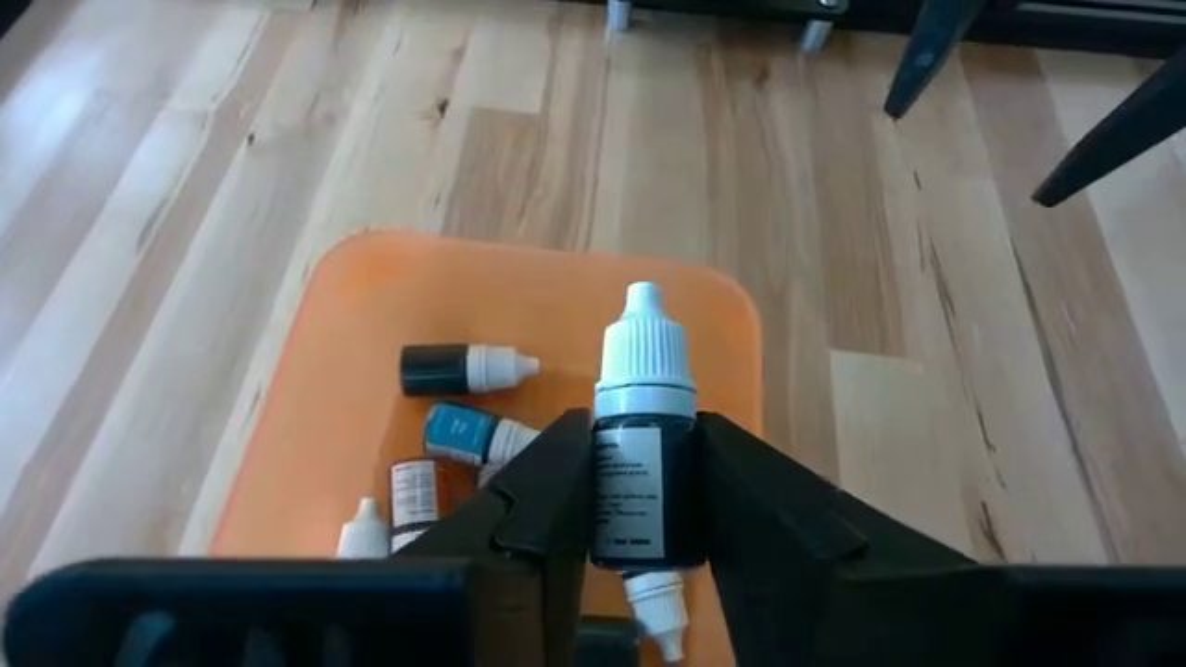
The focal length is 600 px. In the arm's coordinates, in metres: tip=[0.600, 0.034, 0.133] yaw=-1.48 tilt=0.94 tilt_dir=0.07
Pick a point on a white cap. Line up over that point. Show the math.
White cap: at (645, 352)
Where the gripper would land: (652, 443)
Error right in the image ≈ -0.002 m
Error up in the image ≈ 0.008 m
Image right, in the arm's axes = (cos(yaw), sin(yaw)) = (cos(-1.48), sin(-1.48)) = (0.091, -0.996)
Image up, in the arm's axes = (-sin(yaw), cos(yaw)) = (0.996, 0.091)
Move = error right · image right + error up · image up = -0.002 · (0.091, -0.996) + 0.008 · (0.996, 0.091) = (0.008, 0.003) m
Target = tip + move = (0.600, 0.034) + (0.008, 0.003) = (0.608, 0.037) m
Length of the move = √(0.008² + 0.003²) = 0.009 m
Lined up before moving (within 0.02 m)? 0.009 < 0.02, so yes
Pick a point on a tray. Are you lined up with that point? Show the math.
Tray: at (371, 352)
Where the gripper would land: (652, 443)
Error right in the image ≈ -0.094 m
Error up in the image ≈ 0.079 m
Image right, in the arm's axes = (cos(yaw), sin(yaw)) = (cos(-1.48), sin(-1.48)) = (0.091, -0.996)
Image up, in the arm's axes = (-sin(yaw), cos(yaw)) = (0.996, 0.091)
Move = error right · image right + error up · image up = -0.094 · (0.091, -0.996) + 0.079 · (0.996, 0.091) = (0.070, 0.101) m
Target = tip + move = (0.600, 0.034) + (0.070, 0.101) = (0.670, 0.135) m
Length of the move = √(0.070² + 0.101²) = 0.123 m
Lined up (within 0.02 m)? 0.123 ≥ 0.02, so no
